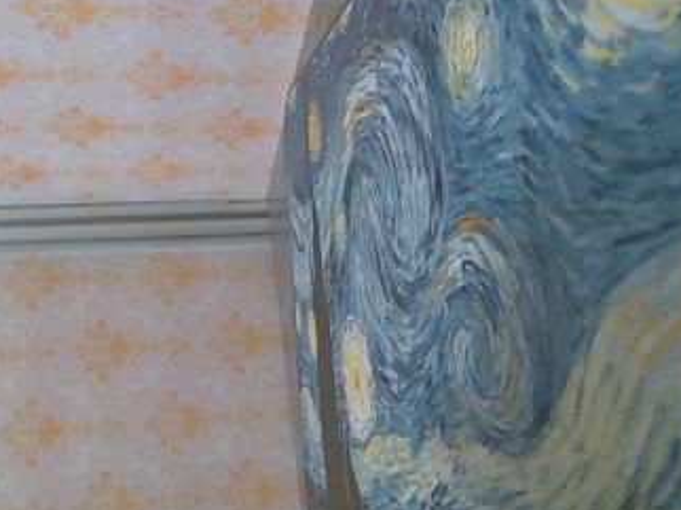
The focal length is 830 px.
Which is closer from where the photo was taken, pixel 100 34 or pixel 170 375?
pixel 100 34

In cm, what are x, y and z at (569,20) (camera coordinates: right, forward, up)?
(2.3, 8.2, 2.3)

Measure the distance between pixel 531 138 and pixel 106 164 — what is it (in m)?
0.670

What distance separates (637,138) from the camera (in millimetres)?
73

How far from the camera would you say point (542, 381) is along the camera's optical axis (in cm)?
9.2

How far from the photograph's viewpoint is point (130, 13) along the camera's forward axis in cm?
54.6

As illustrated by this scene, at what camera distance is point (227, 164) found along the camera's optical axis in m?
0.740

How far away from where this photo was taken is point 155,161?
0.724 metres

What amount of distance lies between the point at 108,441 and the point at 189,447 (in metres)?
0.071

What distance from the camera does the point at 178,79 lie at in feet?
2.029

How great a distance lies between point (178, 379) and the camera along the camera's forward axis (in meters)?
0.758

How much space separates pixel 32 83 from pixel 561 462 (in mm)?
590

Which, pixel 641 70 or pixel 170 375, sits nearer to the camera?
pixel 641 70

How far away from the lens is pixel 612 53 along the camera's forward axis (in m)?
0.076

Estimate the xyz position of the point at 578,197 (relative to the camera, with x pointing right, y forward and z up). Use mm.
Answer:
(24, 83, 6)

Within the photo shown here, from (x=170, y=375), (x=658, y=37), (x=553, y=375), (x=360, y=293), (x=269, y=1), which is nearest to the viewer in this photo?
(x=658, y=37)

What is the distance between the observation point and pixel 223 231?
0.801 meters

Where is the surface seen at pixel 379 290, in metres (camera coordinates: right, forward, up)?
(0.007, 0.142, -0.006)

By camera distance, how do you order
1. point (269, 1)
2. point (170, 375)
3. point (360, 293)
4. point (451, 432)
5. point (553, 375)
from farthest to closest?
point (170, 375), point (269, 1), point (360, 293), point (451, 432), point (553, 375)

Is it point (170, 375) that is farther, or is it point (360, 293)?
point (170, 375)

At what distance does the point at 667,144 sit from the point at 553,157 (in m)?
0.019

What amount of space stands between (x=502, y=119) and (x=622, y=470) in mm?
42

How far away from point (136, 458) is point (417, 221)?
0.655m
